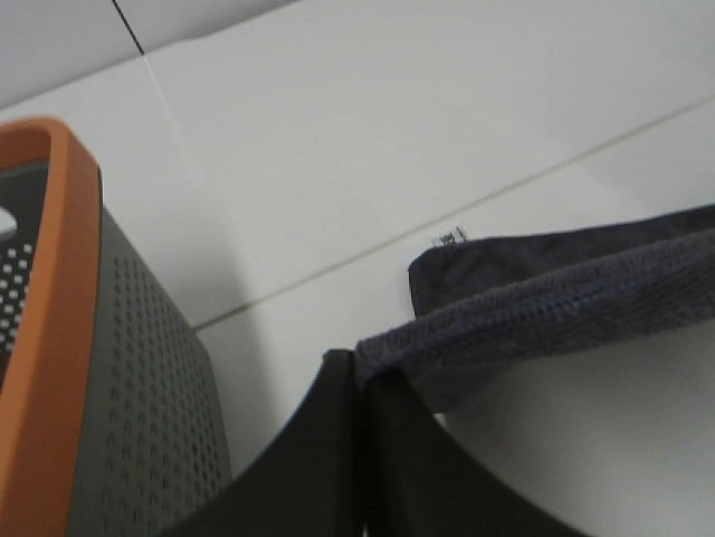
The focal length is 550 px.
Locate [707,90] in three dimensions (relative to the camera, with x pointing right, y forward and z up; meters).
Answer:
(0.301, 0.476, 0.132)

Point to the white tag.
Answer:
(449, 237)

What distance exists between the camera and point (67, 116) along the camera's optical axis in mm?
762

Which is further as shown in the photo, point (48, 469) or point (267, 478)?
point (48, 469)

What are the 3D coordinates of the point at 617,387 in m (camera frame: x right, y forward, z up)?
(0.146, 0.310, -0.080)

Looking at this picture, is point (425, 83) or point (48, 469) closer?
point (48, 469)

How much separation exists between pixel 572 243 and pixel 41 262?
32.8 centimetres

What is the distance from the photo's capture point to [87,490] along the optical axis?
16.6 cm

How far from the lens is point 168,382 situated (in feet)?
0.899

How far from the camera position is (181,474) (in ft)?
0.814

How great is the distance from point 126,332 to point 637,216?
342 millimetres

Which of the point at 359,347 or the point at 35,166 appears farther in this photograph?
the point at 35,166

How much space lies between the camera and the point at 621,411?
300 mm

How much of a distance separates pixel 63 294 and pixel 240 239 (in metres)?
0.301

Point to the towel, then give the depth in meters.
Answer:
(547,308), 0.112 meters

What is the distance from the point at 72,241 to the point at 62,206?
17mm

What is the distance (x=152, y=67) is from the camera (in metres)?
0.812

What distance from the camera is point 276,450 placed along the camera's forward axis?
0.259 ft

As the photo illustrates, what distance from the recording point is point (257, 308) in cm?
42.3
